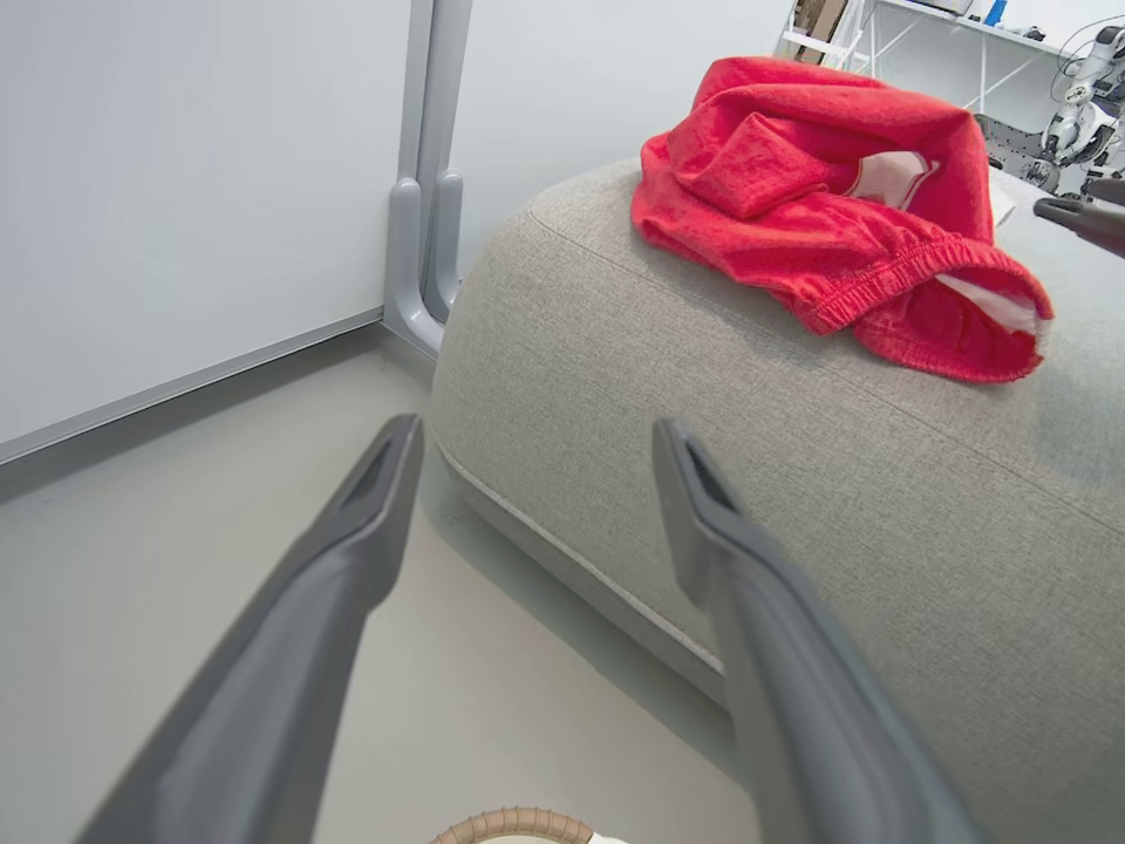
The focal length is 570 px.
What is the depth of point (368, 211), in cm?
61.1
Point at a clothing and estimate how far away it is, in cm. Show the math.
Position in the image: (815, 183)
Opposite edges: (814, 331), (901, 91)
Apparent size = sqrt((901 - 814)^2 + (331 - 91)^2) = 255 px
Real size: about 12.8 cm
Depth = focal length * real size / apparent size = 570 * 12.8 / 255 = 28.6 cm
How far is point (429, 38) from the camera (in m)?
0.562
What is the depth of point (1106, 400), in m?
0.297
